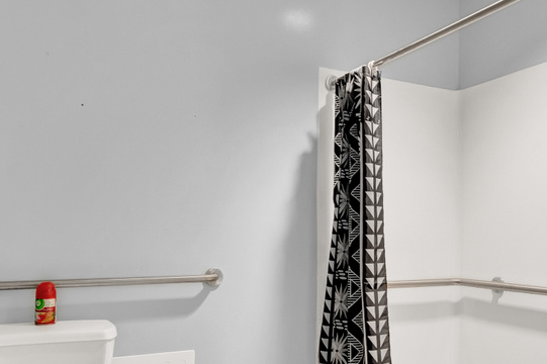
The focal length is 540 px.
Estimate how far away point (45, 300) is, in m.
1.90
